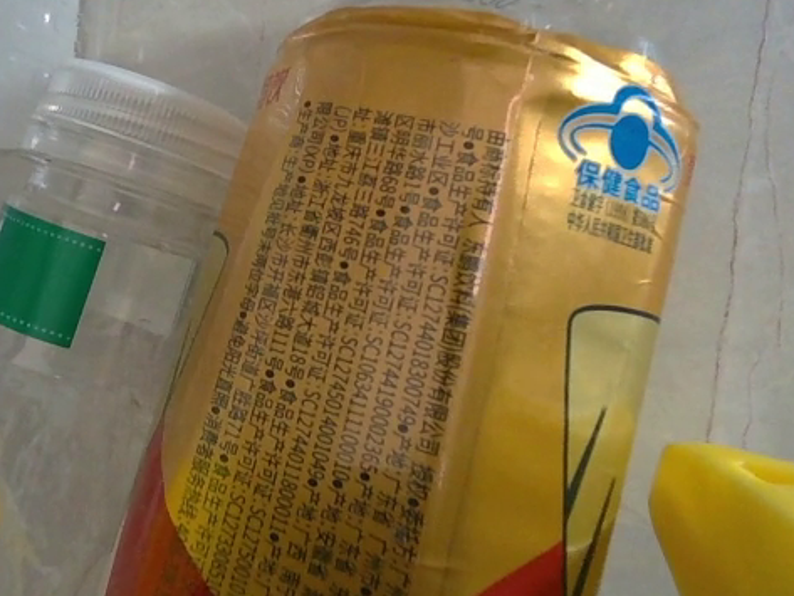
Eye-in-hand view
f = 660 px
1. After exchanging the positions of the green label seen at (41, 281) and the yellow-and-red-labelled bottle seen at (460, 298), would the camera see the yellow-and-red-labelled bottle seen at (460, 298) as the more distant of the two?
yes
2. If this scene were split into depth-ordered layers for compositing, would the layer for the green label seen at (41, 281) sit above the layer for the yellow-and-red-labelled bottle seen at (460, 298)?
no
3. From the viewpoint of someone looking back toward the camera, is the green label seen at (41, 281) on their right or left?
right
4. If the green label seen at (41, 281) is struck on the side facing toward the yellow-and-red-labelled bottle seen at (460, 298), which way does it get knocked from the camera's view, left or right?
left
